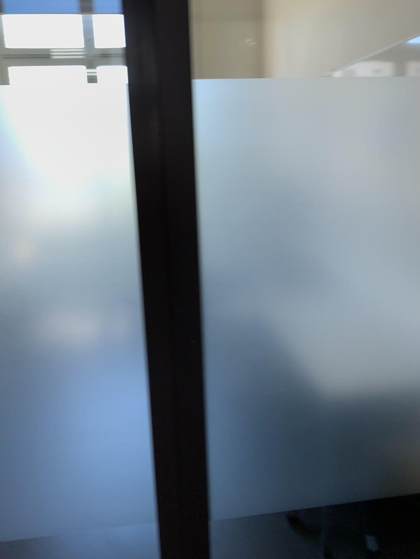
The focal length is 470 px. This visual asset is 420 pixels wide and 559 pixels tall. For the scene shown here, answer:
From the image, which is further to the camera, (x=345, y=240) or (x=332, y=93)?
(x=345, y=240)

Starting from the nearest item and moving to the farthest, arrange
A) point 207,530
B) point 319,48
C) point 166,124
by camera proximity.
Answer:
1. point 166,124
2. point 207,530
3. point 319,48

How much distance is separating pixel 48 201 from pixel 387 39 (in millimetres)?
2086

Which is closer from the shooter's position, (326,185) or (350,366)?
(326,185)

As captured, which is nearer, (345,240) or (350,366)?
(345,240)

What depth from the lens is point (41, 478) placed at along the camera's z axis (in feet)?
4.35

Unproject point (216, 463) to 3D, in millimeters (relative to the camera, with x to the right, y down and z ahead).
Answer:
(22, 547, 1350)

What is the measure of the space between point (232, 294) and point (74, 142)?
0.55 meters

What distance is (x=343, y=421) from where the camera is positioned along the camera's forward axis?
4.52 ft

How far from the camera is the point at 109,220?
3.86 ft

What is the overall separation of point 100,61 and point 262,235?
0.56 metres

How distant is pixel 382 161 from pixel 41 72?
85cm

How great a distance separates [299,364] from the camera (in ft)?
4.31

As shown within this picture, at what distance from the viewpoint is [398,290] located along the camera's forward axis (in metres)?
1.30

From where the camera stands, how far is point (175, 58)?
1063mm

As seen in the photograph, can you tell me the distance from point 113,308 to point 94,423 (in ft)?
1.14

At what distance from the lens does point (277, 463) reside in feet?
4.55

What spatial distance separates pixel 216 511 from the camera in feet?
4.53

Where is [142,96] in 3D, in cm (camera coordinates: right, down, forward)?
(-15, -41, 108)

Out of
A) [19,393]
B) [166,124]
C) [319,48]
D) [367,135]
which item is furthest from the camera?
[319,48]

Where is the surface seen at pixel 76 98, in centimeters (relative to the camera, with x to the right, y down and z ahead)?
(-31, -41, 109)

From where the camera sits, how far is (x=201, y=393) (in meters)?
1.26

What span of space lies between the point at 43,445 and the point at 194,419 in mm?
428
